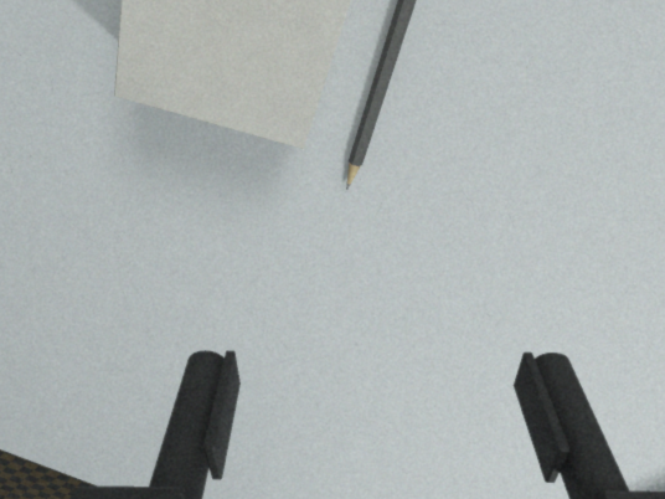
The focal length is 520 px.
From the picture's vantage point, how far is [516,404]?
1.766ft

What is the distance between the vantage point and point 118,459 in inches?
23.43

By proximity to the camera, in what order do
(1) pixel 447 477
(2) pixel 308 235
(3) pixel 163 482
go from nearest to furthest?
(3) pixel 163 482
(2) pixel 308 235
(1) pixel 447 477

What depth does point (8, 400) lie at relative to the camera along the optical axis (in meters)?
0.527

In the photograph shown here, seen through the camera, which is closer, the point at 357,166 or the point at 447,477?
the point at 357,166

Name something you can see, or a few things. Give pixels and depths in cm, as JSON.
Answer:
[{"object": "pencil", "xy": [385, 67], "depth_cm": 31.4}, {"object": "box", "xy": [232, 27], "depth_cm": 25.5}]

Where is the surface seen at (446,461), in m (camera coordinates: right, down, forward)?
(0.131, 0.243, 0.603)

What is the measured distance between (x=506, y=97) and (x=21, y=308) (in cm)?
42.7

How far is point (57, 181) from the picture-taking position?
1.220 feet

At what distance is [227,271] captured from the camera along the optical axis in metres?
0.425

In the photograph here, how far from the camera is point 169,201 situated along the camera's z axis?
383 mm

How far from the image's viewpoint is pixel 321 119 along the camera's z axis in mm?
345

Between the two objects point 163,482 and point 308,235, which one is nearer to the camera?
point 163,482

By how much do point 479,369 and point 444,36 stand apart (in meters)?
0.320

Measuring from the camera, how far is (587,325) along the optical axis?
46.9 cm

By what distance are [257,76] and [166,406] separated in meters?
0.388

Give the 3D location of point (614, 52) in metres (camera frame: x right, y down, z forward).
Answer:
(0.176, -0.123, 0.319)

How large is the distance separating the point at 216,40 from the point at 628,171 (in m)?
0.299
